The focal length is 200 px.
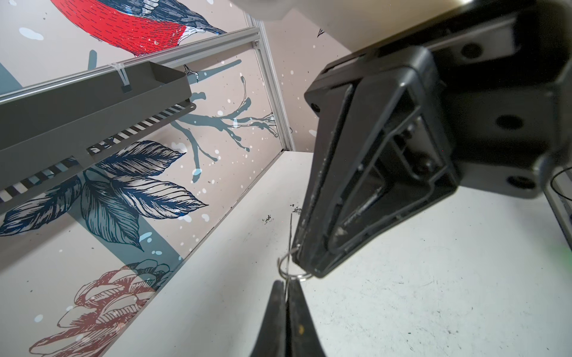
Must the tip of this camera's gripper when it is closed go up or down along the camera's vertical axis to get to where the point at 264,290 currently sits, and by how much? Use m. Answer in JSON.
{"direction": "down", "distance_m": 0.173}

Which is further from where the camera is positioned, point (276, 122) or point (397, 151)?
point (276, 122)

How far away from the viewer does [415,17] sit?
0.255 ft

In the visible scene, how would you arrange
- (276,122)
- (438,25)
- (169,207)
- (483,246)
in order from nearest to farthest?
(438,25), (483,246), (169,207), (276,122)

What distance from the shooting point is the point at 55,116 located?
31.8 cm

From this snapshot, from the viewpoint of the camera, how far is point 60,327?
1.233 ft

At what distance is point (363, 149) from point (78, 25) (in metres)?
0.556

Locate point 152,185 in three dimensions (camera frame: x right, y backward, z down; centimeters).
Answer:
(-32.3, -49.1, 2.5)

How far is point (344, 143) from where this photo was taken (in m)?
0.084

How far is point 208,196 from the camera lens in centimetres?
61.9

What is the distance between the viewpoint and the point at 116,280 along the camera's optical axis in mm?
442

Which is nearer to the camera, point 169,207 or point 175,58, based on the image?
point 175,58

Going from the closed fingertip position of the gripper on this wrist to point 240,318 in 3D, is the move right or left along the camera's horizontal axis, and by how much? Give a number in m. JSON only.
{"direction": "left", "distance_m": 0.084}

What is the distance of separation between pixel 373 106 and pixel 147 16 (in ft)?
1.938

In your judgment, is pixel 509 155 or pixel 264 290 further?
pixel 264 290

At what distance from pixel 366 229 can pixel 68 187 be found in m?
0.523

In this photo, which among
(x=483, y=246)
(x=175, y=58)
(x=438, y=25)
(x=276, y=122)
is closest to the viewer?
(x=438, y=25)

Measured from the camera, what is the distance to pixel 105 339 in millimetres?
431

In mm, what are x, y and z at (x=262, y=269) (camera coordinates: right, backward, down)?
(-50, -450, 200)

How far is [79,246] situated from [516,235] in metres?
0.825

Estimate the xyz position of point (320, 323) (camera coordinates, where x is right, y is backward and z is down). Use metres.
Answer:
(0.060, -0.342, 0.238)

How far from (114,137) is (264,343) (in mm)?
354

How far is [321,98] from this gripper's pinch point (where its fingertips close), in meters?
0.098

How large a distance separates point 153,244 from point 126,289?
0.326 ft

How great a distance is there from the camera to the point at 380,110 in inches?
2.89

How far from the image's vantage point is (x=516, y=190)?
0.263 feet

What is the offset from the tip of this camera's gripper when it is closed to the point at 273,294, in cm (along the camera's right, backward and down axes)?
(-0.5, 1.2, -0.4)
